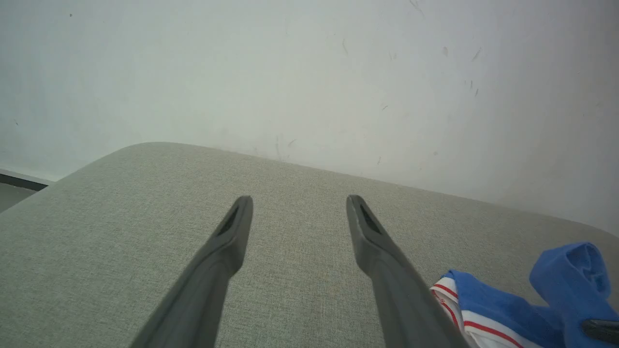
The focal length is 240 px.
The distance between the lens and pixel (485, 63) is 19 inches.
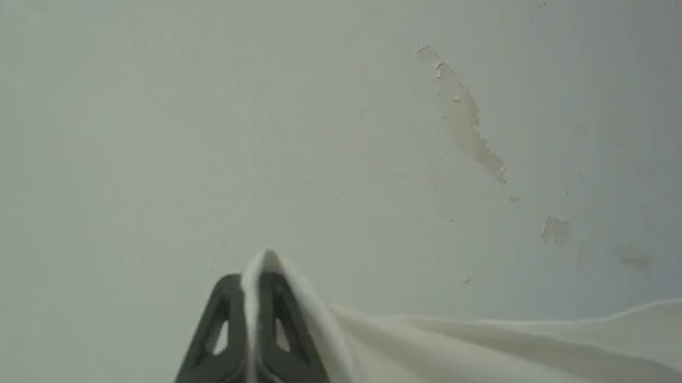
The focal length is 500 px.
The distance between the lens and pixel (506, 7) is 14 inches.
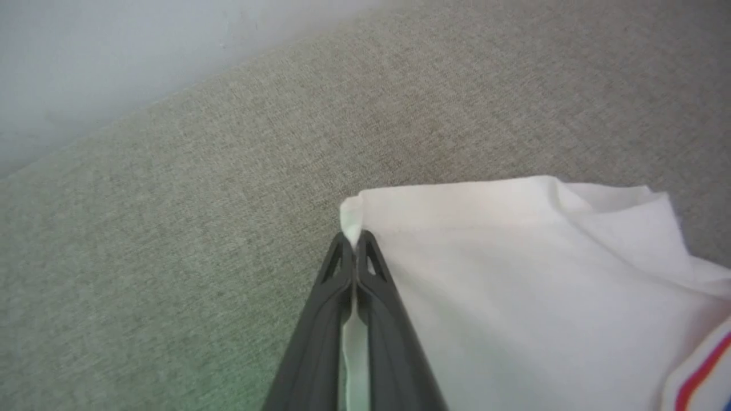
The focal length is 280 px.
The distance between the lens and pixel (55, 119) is 9 inches.
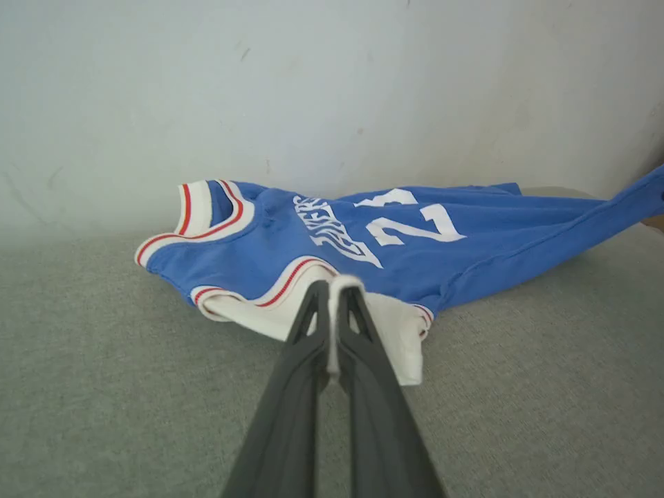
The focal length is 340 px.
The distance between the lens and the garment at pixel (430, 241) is 13 inches.
